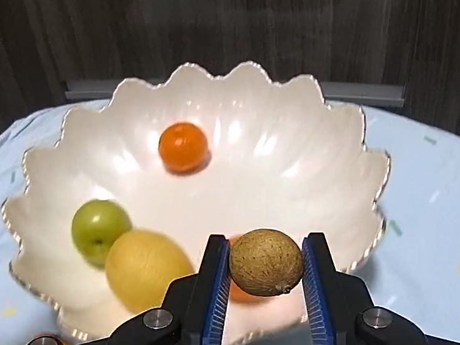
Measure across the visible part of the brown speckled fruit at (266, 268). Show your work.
Physical size: about 2.2 cm
Edges: (265, 228), (267, 300)
Size in pixels = sqrt((267 - 265)^2 + (300 - 228)^2) = 72 px
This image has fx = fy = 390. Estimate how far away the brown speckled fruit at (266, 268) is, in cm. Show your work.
Distance = focal length * physical size / size in pixels = 390 * 2.2 / 72 = 11.9 cm
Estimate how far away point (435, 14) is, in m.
0.47
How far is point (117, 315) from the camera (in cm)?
21.9
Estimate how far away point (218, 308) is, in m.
0.09
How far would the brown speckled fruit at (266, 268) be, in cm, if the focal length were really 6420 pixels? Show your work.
Distance = focal length * physical size / size in pixels = 6420 * 2.2 / 72 = 196.2 cm
